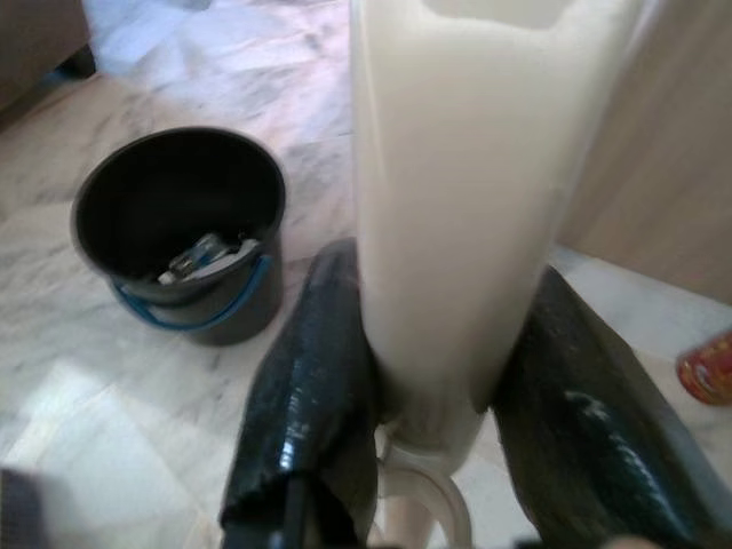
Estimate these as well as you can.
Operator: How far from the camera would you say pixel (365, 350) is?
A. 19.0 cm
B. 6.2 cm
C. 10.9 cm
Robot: B
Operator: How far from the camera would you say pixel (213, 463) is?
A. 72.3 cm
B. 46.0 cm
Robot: A
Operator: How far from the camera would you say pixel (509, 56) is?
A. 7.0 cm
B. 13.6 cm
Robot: A
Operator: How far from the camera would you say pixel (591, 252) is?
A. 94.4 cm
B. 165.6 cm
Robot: A
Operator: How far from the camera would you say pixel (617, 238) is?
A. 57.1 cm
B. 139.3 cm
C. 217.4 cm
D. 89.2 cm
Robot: D
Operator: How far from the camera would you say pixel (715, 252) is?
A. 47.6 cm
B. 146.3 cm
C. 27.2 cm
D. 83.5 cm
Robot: D
